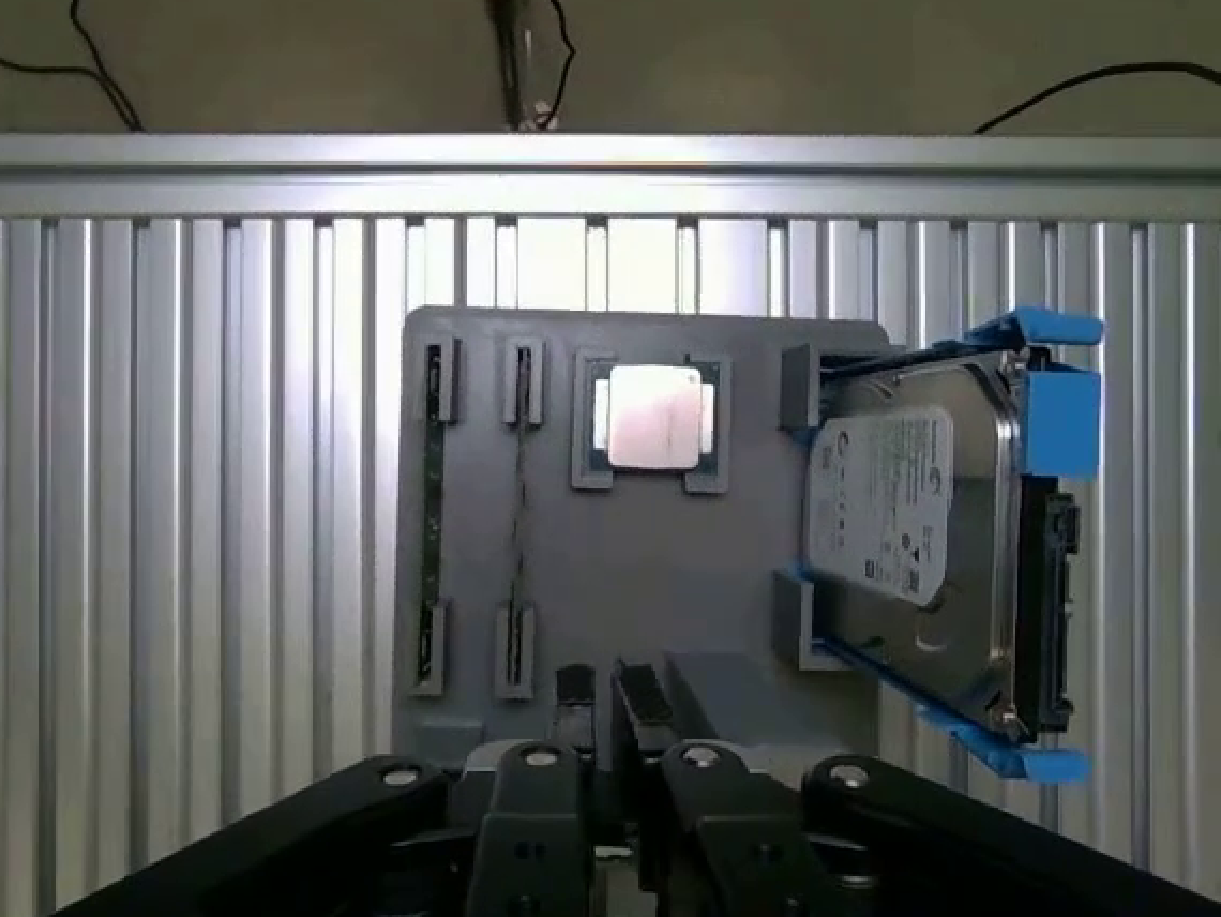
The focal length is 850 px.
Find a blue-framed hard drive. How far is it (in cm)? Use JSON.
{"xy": [922, 528], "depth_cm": 25.1}
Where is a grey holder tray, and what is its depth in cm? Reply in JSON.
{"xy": [707, 603], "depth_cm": 35.8}
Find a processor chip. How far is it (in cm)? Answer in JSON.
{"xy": [658, 421], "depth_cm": 34.5}
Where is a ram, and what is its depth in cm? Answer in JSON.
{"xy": [433, 513], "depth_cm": 35.7}
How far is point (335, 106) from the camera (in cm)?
120.5
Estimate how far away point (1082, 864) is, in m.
0.081
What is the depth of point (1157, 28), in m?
1.229
